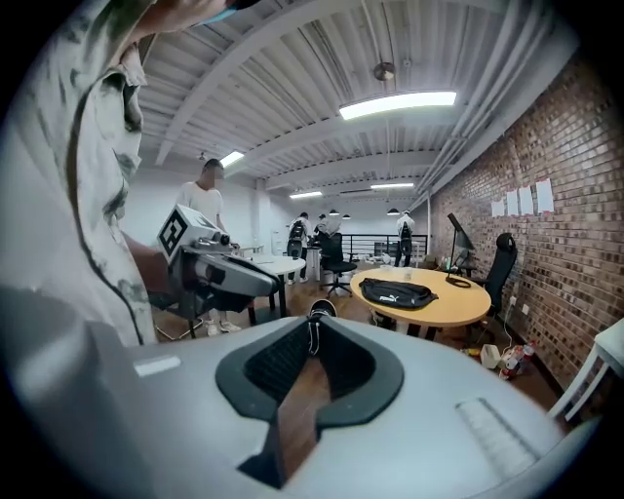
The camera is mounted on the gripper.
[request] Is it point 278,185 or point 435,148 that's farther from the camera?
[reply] Point 278,185.
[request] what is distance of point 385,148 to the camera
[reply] 2.84 m.
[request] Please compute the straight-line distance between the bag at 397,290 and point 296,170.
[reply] 4.37 m.
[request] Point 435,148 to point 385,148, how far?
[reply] 1.16 m.
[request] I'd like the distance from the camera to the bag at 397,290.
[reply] 0.72 m.
